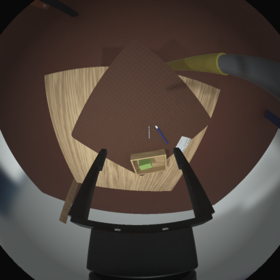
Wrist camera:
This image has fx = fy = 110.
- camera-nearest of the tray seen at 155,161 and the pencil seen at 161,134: the pencil
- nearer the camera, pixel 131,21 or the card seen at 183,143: the card seen at 183,143
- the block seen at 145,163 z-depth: 487 millimetres
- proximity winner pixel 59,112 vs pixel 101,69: pixel 101,69
